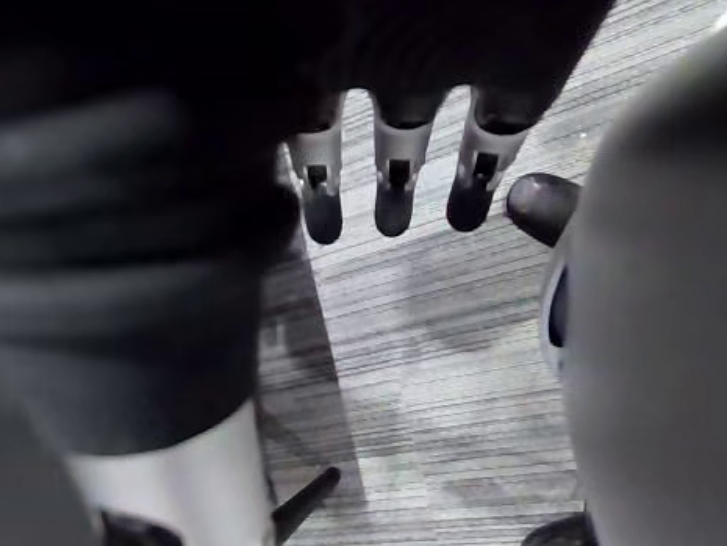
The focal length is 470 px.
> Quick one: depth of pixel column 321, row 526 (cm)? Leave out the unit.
68.6
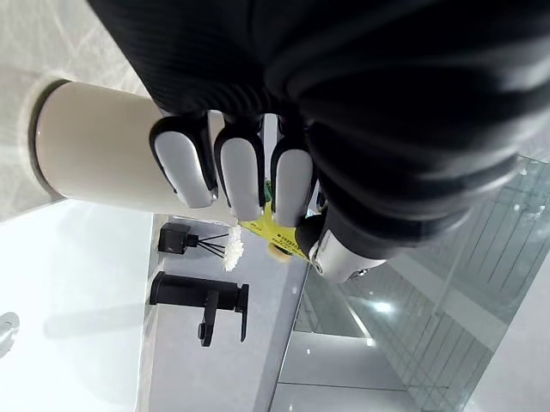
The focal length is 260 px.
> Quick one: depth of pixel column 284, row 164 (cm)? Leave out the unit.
9.3
